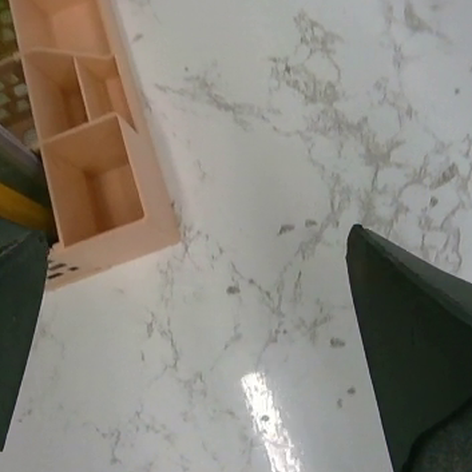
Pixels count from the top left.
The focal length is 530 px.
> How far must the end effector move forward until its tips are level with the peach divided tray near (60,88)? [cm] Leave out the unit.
26.2
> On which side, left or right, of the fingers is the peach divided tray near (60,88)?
left
